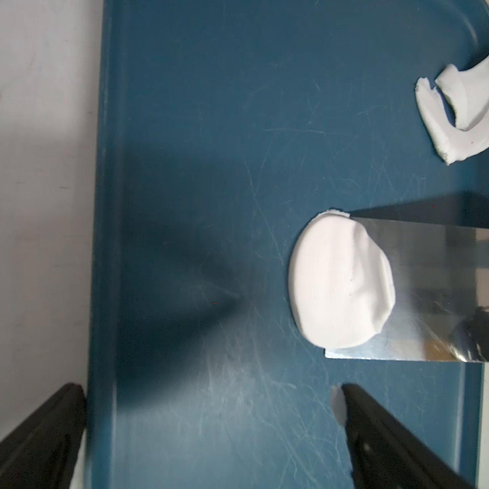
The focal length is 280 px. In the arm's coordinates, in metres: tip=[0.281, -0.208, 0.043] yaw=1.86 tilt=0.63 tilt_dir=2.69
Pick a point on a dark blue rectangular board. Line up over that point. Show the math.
Dark blue rectangular board: at (261, 124)
Going straight down, the gripper lands at: (190, 364)
Offset right in the image ≈ 0.036 m
Offset up in the image ≈ 0.099 m
Image right, in the arm's axes = (cos(yaw), sin(yaw)) = (cos(1.86), sin(1.86)) = (-0.285, 0.958)
Image up, in the arm's axes = (-sin(yaw), cos(yaw)) = (-0.958, -0.285)
Move = offset right · image right + offset up · image up = 0.036 · (-0.285, 0.958) + 0.099 · (-0.958, -0.285) = (-0.105, 0.006) m
Goal = tip + move = (0.281, -0.208) + (-0.105, 0.006) = (0.176, -0.202) m
Length of the move = √((-0.105)² + 0.006²) = 0.105 m
Lined up already (within 0.02 m)? 0.105 ≥ 0.02, so no
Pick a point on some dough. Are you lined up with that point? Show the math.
Dough: at (340, 280)
Going straight down, the gripper lands at: (190, 364)
Offset right in the image ≈ 0.083 m
Offset up in the image ≈ 0.027 m
Image right, in the arm's axes = (cos(yaw), sin(yaw)) = (cos(1.86), sin(1.86)) = (-0.285, 0.958)
Image up, in the arm's axes = (-sin(yaw), cos(yaw)) = (-0.958, -0.285)
Move = offset right · image right + offset up · image up = 0.083 · (-0.285, 0.958) + 0.027 · (-0.958, -0.285) = (-0.050, 0.072) m
Goal = tip + move = (0.281, -0.208) + (-0.050, 0.072) = (0.231, -0.136) m
Length of the move = √((-0.050)² + 0.072²) = 0.088 m
Lined up (within 0.02 m)? 0.088 ≥ 0.02, so no
